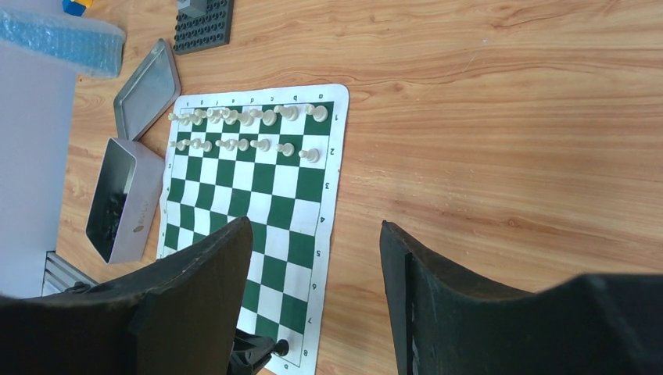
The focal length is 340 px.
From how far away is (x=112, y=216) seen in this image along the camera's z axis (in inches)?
23.38

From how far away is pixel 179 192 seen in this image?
1.706 ft

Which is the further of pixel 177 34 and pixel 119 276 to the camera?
pixel 119 276

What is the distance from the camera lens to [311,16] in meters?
0.393

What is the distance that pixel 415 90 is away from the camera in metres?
0.316

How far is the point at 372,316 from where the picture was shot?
0.326 m

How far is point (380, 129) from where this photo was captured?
0.333 metres

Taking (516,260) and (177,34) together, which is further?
(177,34)

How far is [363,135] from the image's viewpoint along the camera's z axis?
344 mm

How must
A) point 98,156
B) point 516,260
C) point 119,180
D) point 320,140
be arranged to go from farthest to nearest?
point 98,156, point 119,180, point 320,140, point 516,260

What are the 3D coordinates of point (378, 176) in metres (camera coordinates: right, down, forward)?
(0.050, -0.009, 0.332)

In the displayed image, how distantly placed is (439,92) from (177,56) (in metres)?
0.450

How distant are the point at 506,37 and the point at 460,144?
0.094 metres

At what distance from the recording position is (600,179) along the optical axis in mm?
235

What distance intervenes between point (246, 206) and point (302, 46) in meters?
0.209

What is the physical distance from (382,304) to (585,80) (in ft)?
0.809

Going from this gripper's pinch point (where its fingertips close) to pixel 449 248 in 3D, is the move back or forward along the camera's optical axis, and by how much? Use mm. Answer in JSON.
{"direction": "forward", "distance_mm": 140}

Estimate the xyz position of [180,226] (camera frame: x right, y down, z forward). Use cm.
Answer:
(-22.6, 6.3, 51.3)

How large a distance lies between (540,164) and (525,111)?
4.4 centimetres

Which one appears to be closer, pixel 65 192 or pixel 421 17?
pixel 421 17

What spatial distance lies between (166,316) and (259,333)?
37.2cm

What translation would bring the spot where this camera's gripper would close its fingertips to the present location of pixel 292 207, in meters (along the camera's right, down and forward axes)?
(-0.035, 0.007, 0.240)

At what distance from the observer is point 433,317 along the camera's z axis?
0.239 ft

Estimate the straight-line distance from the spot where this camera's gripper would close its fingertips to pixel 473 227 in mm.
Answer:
183

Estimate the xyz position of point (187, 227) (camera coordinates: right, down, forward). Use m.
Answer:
(-0.212, 0.063, 0.504)

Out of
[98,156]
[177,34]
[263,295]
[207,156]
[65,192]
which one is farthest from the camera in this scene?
[65,192]

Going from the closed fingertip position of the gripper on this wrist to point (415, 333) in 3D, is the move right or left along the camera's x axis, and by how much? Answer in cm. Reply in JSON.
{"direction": "right", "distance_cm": 2.9}
